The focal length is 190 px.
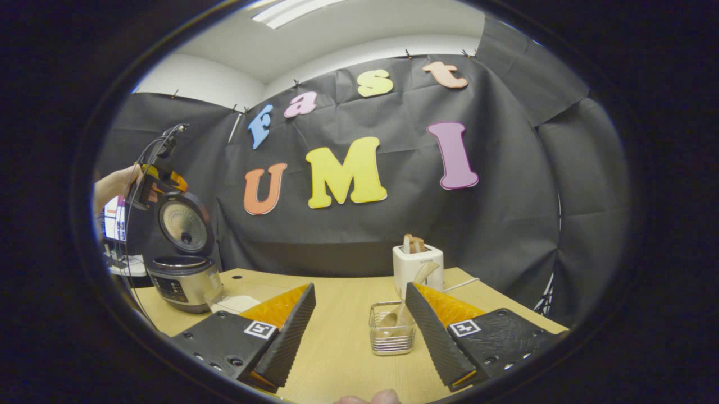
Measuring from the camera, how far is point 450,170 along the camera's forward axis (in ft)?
2.016

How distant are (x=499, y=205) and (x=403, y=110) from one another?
62.4 centimetres

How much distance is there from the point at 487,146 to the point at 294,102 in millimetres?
1140

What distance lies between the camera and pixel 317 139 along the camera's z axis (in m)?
0.834

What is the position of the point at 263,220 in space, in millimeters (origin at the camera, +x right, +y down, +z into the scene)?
(-494, 8, 900)

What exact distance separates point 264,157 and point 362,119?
63.2cm

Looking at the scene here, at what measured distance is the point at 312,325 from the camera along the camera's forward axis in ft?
1.244

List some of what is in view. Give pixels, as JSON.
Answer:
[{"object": "wire chopstick holder", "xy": [392, 335]}, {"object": "white toaster", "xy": [417, 266]}, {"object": "rice cooker", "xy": [182, 280]}]

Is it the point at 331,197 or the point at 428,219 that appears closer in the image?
the point at 428,219

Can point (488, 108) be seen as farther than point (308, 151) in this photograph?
No

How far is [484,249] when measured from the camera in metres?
0.599

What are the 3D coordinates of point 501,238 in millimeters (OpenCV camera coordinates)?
(570, 89, 561)

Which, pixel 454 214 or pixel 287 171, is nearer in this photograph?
pixel 454 214

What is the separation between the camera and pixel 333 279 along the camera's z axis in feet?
2.528

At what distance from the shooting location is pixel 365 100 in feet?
2.509

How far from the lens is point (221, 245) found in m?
1.002

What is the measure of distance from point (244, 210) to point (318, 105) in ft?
2.679

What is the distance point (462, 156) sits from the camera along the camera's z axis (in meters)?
0.595
